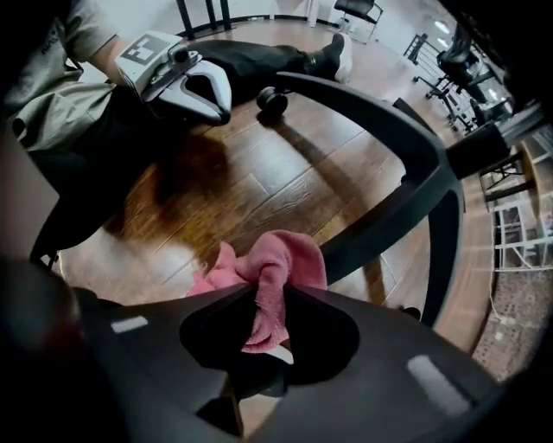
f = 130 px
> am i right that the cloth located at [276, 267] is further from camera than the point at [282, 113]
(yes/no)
no
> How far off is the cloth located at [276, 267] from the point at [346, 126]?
38.8 centimeters
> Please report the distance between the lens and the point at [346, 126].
28.1 centimeters
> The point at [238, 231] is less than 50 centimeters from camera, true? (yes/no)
yes
